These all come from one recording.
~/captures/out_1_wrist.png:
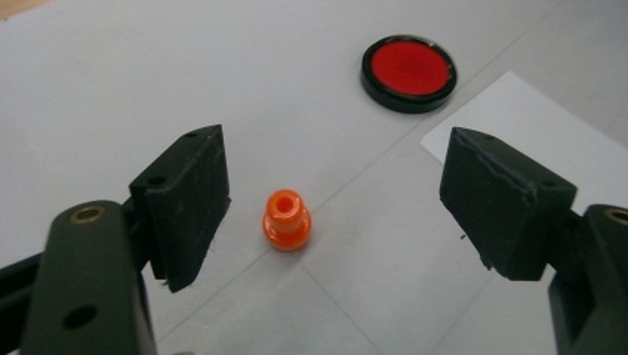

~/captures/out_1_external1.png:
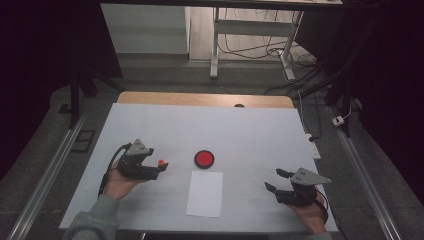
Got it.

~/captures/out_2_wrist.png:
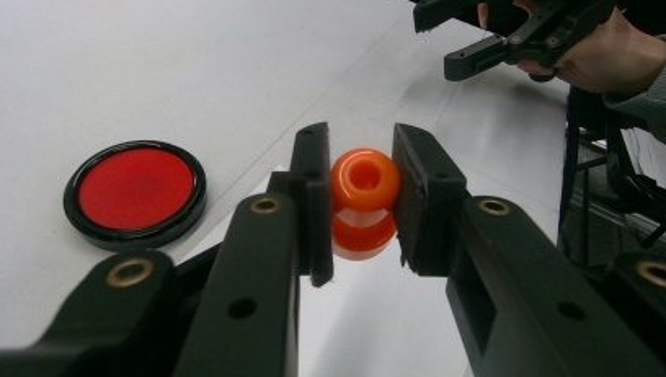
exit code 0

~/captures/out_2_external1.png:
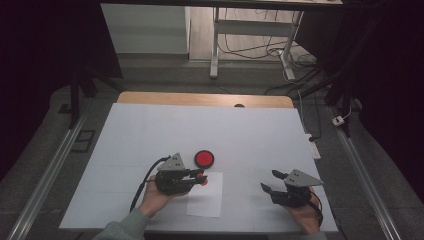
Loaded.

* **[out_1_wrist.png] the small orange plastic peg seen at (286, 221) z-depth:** 5.9in
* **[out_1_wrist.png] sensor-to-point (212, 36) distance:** 10.1in
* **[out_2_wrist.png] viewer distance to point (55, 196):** 7.5in
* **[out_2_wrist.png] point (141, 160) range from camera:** 7.9in
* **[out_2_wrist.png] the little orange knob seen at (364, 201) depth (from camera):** 3.9in
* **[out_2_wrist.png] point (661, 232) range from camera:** 45.0in
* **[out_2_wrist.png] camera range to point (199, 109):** 9.9in
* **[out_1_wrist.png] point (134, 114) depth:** 8.5in
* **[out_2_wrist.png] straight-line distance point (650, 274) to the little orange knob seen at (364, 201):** 2.4in
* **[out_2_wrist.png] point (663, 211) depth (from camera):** 26.7in
